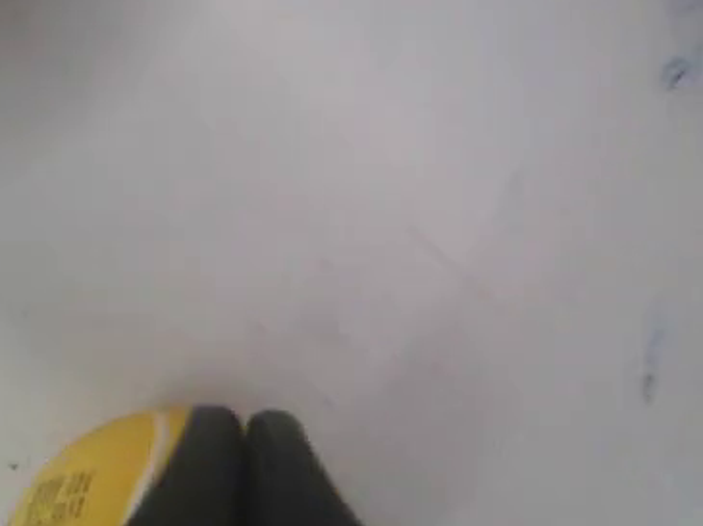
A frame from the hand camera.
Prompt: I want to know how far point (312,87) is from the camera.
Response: 20.3 centimeters

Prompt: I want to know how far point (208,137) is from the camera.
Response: 19.7 centimeters

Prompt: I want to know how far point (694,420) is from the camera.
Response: 23.7 centimeters

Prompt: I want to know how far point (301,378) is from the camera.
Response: 20.6 centimeters

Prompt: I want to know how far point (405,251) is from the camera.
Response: 21.2 centimeters

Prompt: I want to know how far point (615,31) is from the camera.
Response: 22.5 centimeters

